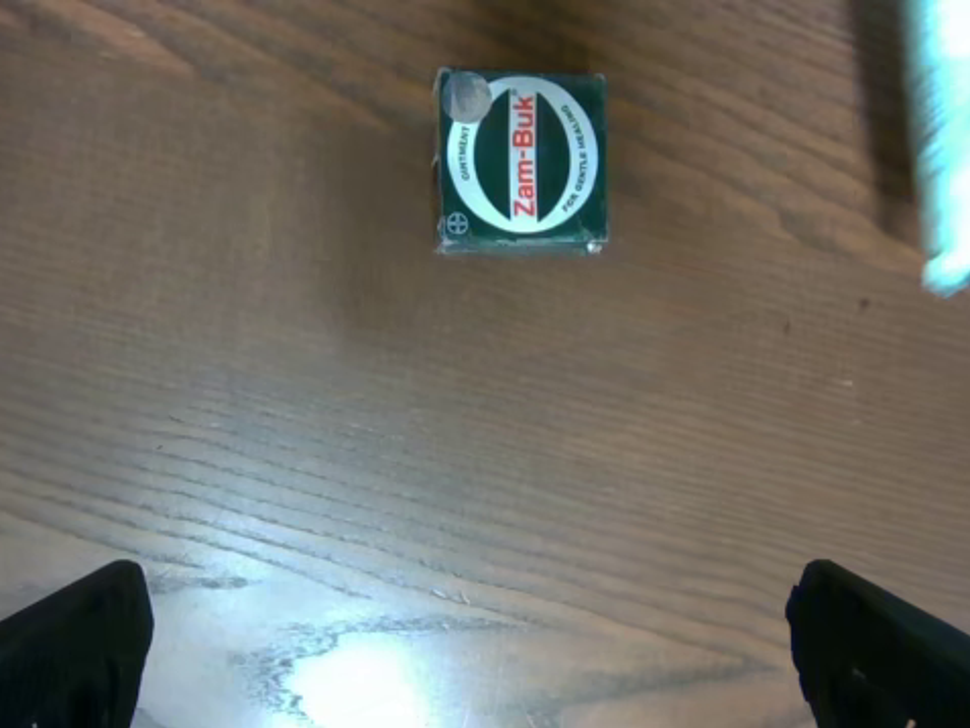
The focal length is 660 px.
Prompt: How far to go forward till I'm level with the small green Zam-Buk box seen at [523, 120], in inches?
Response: 7.2 in

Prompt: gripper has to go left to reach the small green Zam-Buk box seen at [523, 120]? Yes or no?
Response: no

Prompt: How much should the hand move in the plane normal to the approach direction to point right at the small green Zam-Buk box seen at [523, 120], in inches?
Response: 0.8 in right; 1.9 in up

